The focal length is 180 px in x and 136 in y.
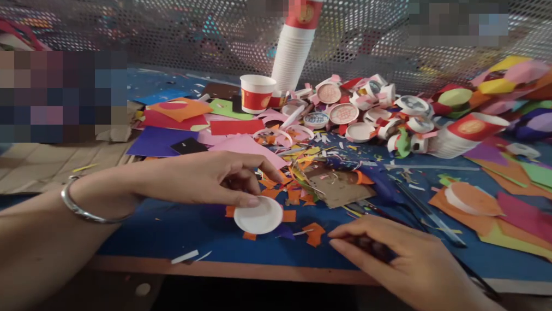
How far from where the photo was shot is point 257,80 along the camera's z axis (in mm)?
356

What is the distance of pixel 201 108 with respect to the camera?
368 millimetres

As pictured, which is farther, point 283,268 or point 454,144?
point 454,144

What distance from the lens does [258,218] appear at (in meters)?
0.19

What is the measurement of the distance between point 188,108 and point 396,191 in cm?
41.9

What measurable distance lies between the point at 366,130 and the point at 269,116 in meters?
0.20

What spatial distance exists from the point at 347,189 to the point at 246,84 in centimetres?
30.2

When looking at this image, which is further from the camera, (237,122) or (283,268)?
(237,122)

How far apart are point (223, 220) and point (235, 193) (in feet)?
0.24

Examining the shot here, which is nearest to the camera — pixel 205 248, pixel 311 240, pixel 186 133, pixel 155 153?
pixel 205 248

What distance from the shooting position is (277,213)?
191mm

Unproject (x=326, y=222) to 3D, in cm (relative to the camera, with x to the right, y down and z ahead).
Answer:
(6.5, 11.7, 23.1)

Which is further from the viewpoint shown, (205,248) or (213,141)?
(213,141)

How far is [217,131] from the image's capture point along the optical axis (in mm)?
329

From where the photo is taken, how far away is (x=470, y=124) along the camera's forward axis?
13.90 inches

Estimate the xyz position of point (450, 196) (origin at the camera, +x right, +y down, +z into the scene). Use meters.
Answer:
(0.279, 0.088, 0.307)

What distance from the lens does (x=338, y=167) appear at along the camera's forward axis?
0.955 feet

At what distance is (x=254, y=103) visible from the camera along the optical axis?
0.37m

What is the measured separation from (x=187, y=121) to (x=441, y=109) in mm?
640

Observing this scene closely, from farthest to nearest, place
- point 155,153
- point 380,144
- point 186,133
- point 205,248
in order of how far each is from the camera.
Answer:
point 380,144 → point 186,133 → point 155,153 → point 205,248

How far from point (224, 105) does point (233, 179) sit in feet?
0.87

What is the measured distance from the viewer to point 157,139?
268 millimetres

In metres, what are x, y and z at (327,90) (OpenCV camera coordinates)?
(0.104, -0.175, 0.395)
